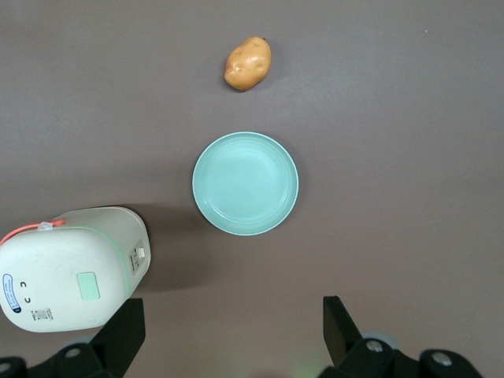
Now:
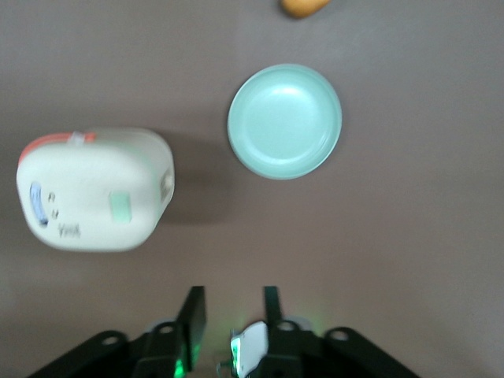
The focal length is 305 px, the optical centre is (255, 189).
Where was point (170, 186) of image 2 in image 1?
[143, 256]
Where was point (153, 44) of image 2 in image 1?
[119, 129]
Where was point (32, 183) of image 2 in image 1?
[4, 276]
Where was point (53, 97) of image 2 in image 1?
[34, 186]
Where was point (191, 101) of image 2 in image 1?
[158, 175]
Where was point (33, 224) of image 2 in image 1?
[8, 313]
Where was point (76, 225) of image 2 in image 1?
[48, 308]
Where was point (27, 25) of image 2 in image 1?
[10, 129]
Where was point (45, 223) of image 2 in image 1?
[18, 310]
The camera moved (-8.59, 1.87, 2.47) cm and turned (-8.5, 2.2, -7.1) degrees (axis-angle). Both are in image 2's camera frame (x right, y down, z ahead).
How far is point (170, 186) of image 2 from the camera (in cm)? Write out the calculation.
In image 1: (143, 256)
Lens distortion: small
Without the rotation = (143, 256) rotated by (8.5, -2.2, 7.1) degrees = (127, 196)
Shift in x = 127 − 170 = -43 px
Pixels from centre = 127 − 255 = -128 px
Depth = (focal length × move right − pixels from centre × move ahead) ÷ shift = (305 × (-8.59) − (-128) × 2.47) ÷ (-43) = (-2619.95 − (-316.16)) ÷ (-43) = -2303.79 ÷ (-43) = 53.6 cm
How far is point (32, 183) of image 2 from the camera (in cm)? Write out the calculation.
In image 1: (4, 276)
Lens distortion: small
Without the rotation = (4, 276) rotated by (8.5, -2.2, 7.1) degrees = (-16, 199)
Shift in x = -16 − 32 = -48 px
Pixels from centre = -16 − 255 = -271 px
Depth = (focal length × move right − pixels from centre × move ahead) ÷ shift = (305 × (-8.59) − (-271) × 2.47) ÷ (-48) = (-2619.95 − (-669.37)) ÷ (-48) = -1950.58 ÷ (-48) = 40.6 cm
